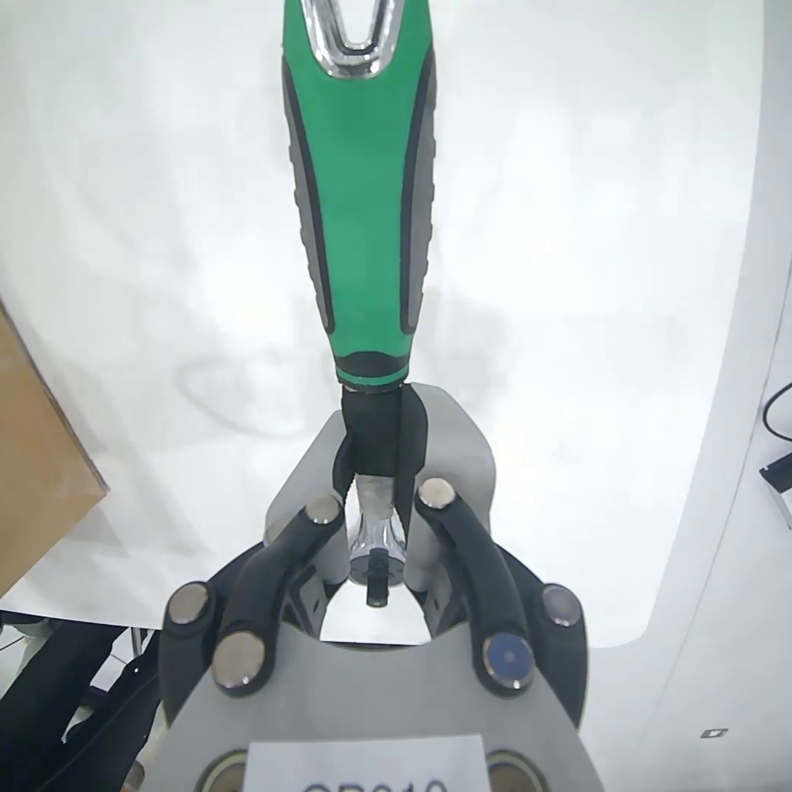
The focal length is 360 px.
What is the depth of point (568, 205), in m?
0.138
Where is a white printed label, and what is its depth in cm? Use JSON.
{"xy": [426, 763], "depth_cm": 4.9}
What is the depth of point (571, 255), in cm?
14.7
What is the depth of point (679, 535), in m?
1.005
